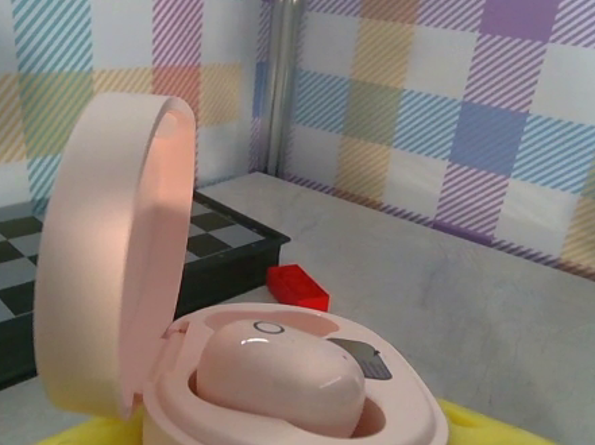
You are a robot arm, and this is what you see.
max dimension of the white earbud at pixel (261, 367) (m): 0.021
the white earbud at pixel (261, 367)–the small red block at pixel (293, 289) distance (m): 0.418
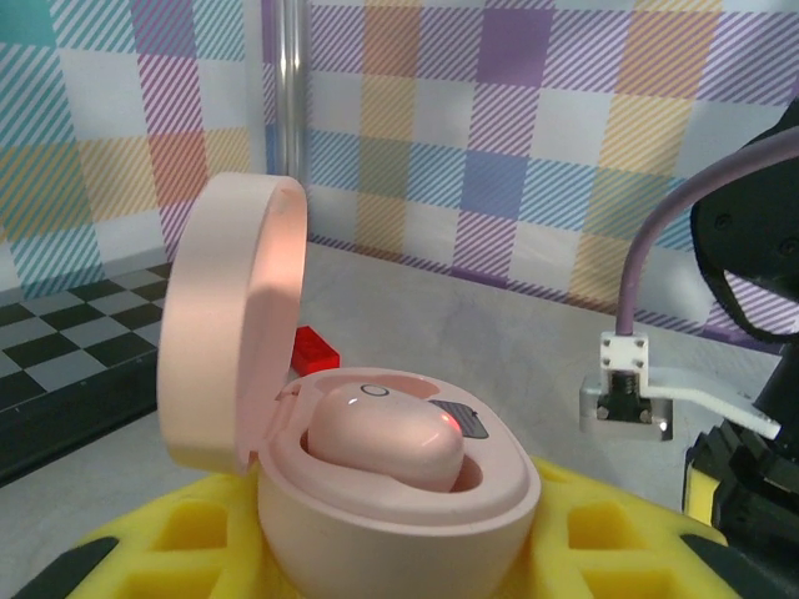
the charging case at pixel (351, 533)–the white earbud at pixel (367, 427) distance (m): 0.013
